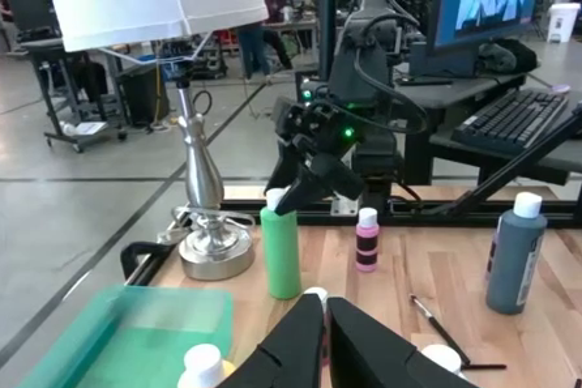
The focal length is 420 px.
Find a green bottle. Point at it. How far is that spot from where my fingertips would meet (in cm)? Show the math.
Where the fingertips would meet: pixel (323, 313), depth ≈ 11.0 cm
Green bottle: pixel (278, 226), depth ≈ 49.6 cm
Ahead = object depth - fingertip depth = 49.6 - 11.0 = 38.6 cm
Right of the fingertips ≈ -1.7 cm
Down from the fingertips ≈ -3.4 cm
Straight-line distance = √(ahead² + right² + down²) = √(38.6² + (-1.7)² + (-3.4)²) = 38.8 cm
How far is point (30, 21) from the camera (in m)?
3.529
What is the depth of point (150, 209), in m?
2.418
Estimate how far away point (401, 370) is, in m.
0.067
